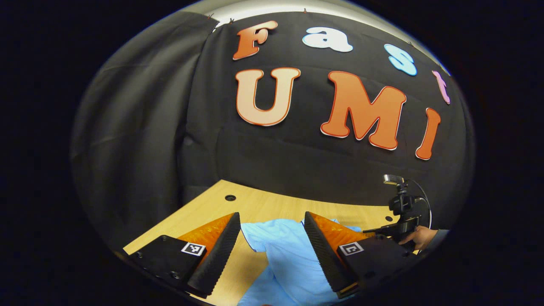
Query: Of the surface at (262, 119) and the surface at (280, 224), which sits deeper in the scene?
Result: surface at (262, 119)
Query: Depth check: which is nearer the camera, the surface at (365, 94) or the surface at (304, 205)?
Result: surface at (365, 94)
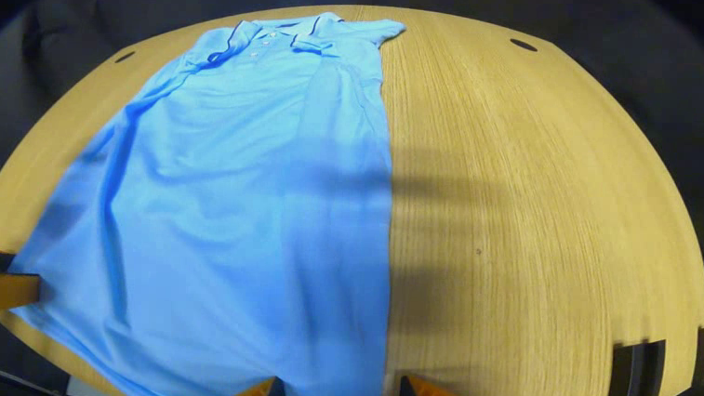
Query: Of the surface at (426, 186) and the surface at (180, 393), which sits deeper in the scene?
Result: surface at (426, 186)
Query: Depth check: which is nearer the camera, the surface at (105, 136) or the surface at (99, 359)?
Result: surface at (99, 359)
